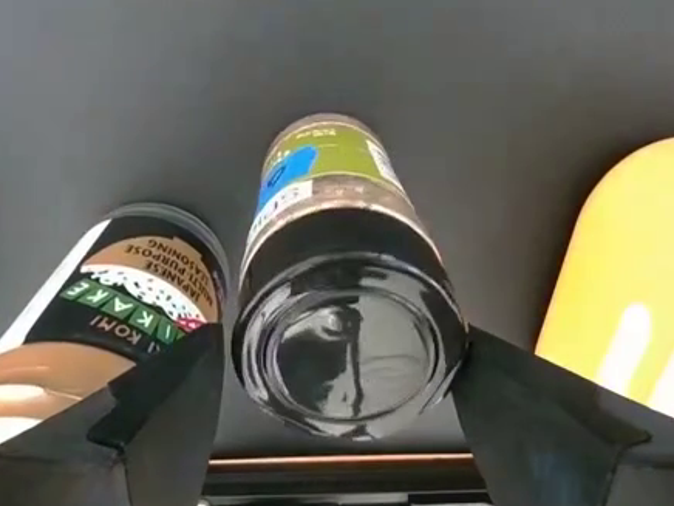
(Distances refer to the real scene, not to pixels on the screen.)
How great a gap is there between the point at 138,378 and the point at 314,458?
0.676 ft

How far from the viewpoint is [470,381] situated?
0.297 ft

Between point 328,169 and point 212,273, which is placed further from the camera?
point 212,273

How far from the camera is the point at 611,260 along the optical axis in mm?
163

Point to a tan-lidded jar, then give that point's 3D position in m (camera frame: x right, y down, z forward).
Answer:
[99,331], at (-0.058, 0.019, 0.117)

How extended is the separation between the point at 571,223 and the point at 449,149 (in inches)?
2.42

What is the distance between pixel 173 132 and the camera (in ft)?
0.586

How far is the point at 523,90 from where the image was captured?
18.4cm

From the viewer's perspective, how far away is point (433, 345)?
3.45 inches

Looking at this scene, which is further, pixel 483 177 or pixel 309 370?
pixel 483 177

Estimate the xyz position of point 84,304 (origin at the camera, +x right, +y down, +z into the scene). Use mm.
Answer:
(-66, 13, 124)

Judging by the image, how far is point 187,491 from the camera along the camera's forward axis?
7.6cm

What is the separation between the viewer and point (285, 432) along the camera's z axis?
0.251 meters

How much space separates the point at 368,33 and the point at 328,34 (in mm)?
13

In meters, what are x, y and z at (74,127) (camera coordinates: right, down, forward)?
(-0.095, -0.046, 0.174)

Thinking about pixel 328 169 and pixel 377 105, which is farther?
pixel 377 105

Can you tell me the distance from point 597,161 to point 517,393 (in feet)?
0.500

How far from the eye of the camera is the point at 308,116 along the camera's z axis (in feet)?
0.593

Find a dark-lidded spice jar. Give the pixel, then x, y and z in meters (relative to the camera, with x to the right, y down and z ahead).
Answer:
(342, 277), at (0.001, 0.004, 0.083)
